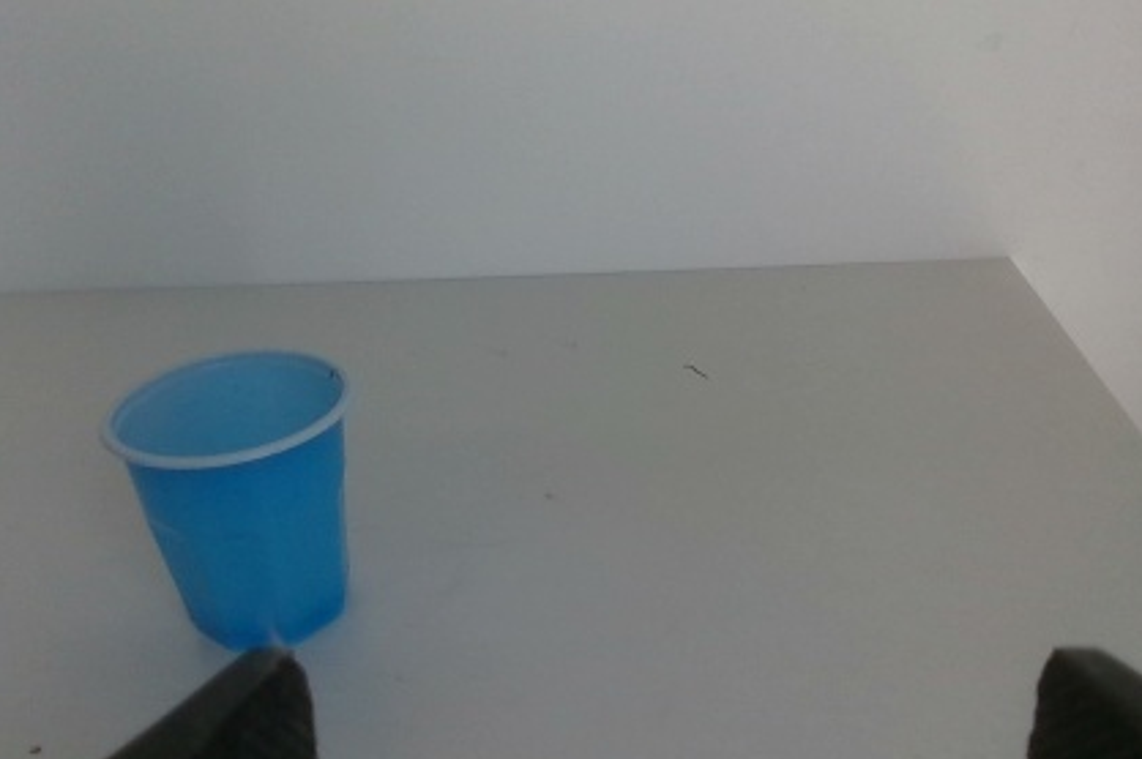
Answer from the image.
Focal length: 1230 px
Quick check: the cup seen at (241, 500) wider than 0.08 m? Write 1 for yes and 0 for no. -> 0
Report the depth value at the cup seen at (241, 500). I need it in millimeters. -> 350 mm
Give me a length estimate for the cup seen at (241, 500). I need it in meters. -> 0.092 m
